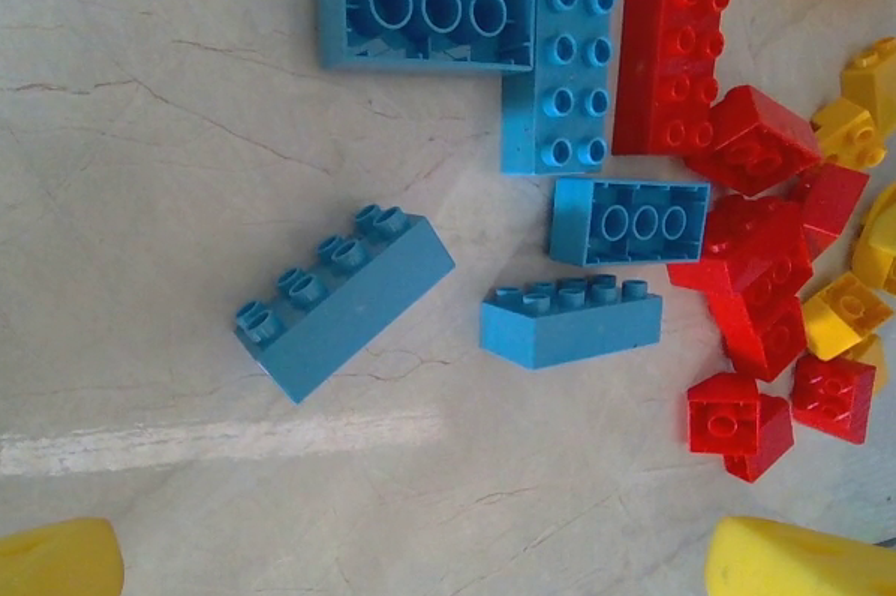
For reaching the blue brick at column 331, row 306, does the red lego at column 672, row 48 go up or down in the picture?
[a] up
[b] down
[b]
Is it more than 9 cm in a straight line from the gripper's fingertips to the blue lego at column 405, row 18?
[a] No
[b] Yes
[b]
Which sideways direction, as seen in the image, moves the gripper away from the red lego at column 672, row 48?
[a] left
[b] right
[a]
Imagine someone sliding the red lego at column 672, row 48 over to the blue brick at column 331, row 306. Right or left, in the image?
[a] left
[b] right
[a]
